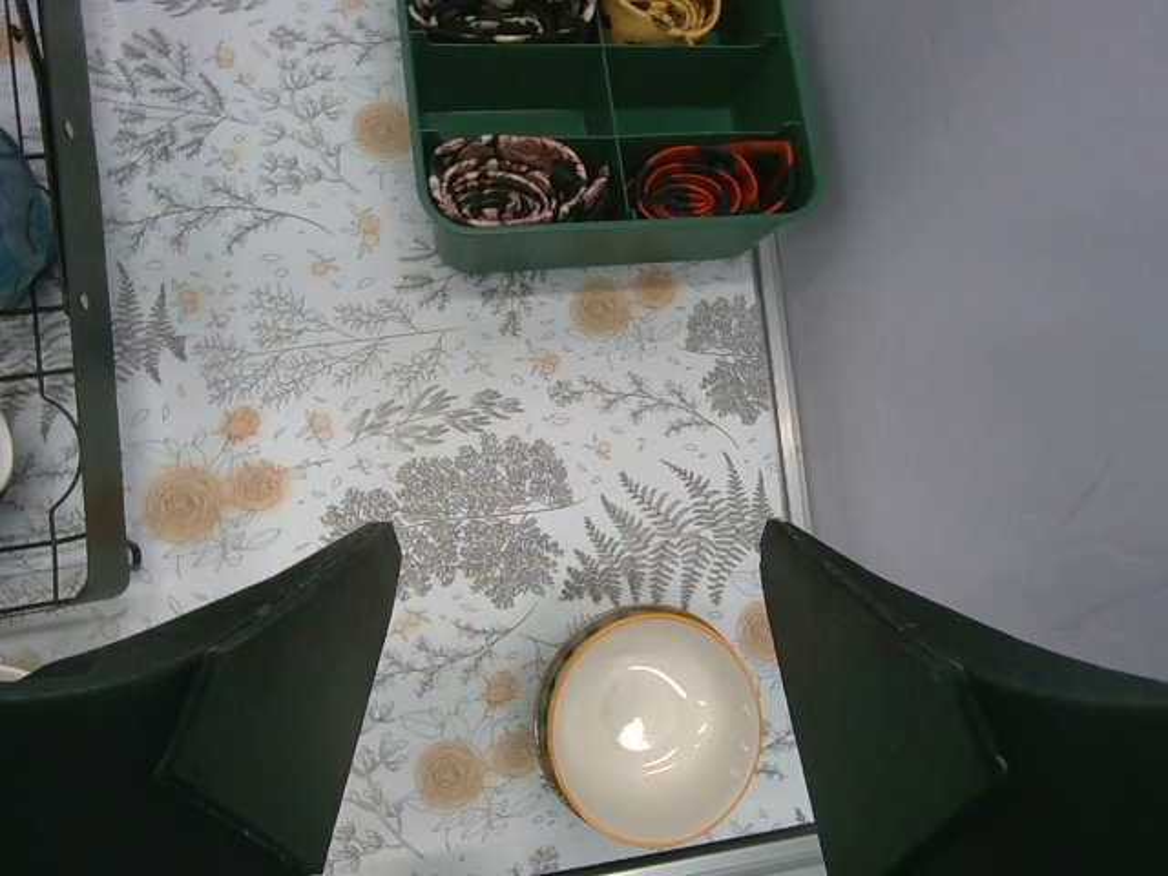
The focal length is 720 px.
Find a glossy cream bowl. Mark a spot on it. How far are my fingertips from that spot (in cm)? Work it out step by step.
Where the fingertips would meet: at (578, 538), depth ≈ 14.9 cm
Glossy cream bowl: at (650, 712), depth ≈ 40.0 cm
Forward = object depth - fingertip depth = 40.0 - 14.9 = 25.1 cm
Right of the fingertips ≈ 3.8 cm
Down from the fingertips ≈ 13.0 cm
Straight-line distance = √(forward² + right² + down²) = √(25.1² + 3.8² + 13.0²) = 28.5 cm
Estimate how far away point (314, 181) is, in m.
0.451
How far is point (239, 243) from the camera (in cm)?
43.7
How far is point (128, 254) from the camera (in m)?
0.423
